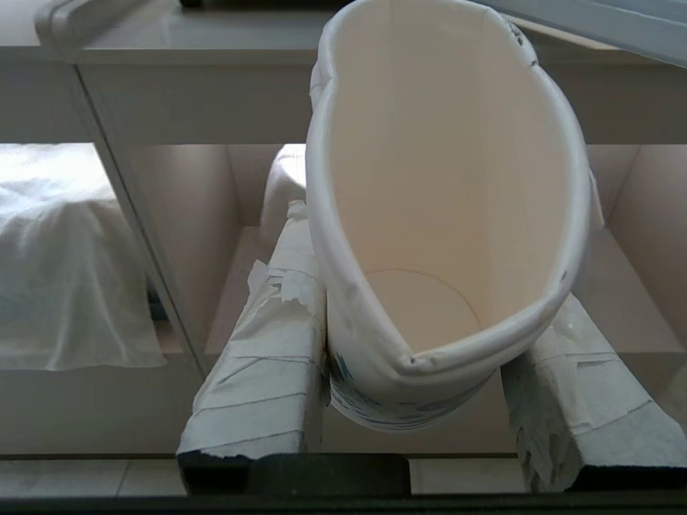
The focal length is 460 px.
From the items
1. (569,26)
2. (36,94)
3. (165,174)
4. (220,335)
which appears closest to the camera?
(569,26)

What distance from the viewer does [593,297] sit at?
85.3 cm

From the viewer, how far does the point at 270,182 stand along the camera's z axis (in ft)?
2.588

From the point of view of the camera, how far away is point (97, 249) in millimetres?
766

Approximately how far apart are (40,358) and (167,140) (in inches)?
20.47

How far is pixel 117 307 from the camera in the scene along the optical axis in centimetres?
79.0

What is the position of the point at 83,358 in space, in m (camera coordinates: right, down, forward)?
(-0.440, 0.172, 0.810)

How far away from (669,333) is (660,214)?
0.720ft

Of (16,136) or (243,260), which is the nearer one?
(16,136)

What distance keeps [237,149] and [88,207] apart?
29.2 centimetres

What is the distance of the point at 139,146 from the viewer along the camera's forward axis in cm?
58.1

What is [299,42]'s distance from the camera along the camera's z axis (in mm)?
460

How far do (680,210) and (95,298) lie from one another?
1.003 m

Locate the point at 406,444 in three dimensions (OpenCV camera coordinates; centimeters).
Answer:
(13.7, 40.3, 99.6)

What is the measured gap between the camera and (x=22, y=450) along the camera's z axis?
3.529 feet

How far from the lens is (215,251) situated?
858 millimetres

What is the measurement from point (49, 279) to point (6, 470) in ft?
1.970

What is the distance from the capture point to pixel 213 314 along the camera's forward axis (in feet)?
2.773

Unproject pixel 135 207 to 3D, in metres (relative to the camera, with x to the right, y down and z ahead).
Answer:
(-0.262, -0.063, 0.603)

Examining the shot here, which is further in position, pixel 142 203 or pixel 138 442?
pixel 138 442

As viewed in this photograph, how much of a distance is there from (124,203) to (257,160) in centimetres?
37.9

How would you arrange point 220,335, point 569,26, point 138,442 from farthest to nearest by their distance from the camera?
point 138,442 > point 220,335 > point 569,26

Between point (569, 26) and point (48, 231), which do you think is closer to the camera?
point (569, 26)
